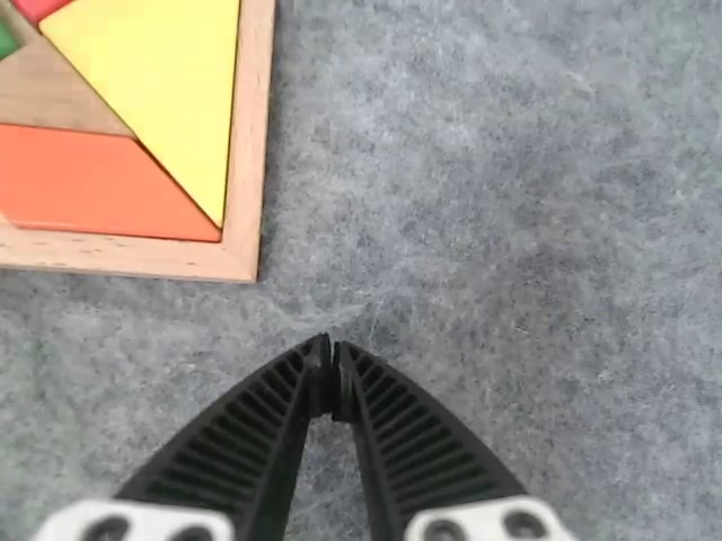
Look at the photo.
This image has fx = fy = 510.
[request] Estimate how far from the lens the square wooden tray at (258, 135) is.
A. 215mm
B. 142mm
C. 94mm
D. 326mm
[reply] B
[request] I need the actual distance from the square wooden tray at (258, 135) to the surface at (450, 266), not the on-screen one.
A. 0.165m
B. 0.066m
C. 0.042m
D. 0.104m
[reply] B
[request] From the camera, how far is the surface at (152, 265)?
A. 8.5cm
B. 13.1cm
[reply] B
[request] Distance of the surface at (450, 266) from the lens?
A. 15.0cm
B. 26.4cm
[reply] A
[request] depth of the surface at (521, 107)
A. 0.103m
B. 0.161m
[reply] B
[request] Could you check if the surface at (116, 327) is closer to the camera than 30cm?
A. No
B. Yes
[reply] B
